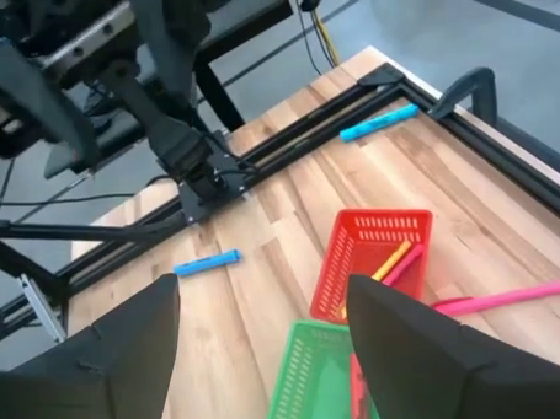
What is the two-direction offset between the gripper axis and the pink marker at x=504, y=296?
28.0 cm right; 16.2 cm down
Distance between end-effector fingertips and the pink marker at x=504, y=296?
around 41.9 cm
